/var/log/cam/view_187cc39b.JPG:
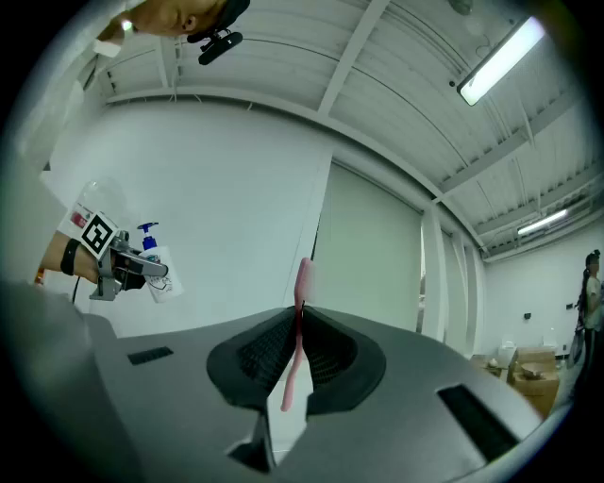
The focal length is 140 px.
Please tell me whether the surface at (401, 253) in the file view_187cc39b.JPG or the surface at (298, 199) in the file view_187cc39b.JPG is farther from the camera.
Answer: the surface at (401, 253) in the file view_187cc39b.JPG
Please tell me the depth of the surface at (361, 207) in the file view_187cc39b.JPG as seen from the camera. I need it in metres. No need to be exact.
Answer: about 1.35m
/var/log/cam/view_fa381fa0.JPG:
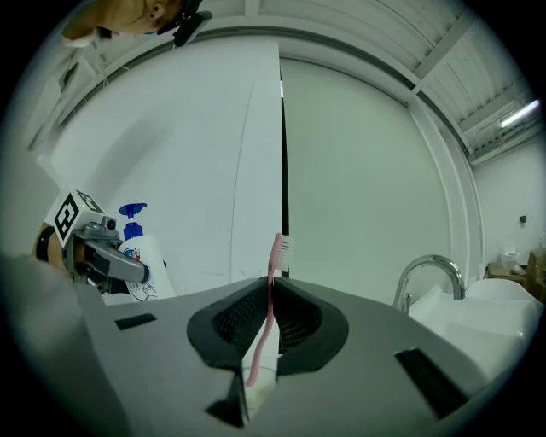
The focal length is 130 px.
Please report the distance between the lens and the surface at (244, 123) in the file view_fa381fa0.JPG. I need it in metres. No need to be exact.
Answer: about 0.29m
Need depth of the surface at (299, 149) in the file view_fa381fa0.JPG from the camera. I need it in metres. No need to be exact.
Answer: about 0.49m
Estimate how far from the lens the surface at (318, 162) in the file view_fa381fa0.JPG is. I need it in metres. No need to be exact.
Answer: about 0.49m
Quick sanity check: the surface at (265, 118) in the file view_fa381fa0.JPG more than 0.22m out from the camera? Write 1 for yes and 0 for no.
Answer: 1
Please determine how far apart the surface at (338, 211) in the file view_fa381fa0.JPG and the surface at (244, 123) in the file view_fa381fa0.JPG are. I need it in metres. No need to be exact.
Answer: about 0.42m
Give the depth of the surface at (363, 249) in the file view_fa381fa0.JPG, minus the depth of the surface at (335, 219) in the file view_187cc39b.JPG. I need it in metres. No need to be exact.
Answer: -0.78m
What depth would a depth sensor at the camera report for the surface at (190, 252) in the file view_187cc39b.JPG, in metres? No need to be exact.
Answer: about 0.65m
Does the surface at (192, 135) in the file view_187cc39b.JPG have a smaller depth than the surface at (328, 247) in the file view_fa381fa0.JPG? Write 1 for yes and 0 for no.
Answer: 0
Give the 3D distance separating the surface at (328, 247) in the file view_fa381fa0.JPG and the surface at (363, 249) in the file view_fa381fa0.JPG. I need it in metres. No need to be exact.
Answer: about 0.16m
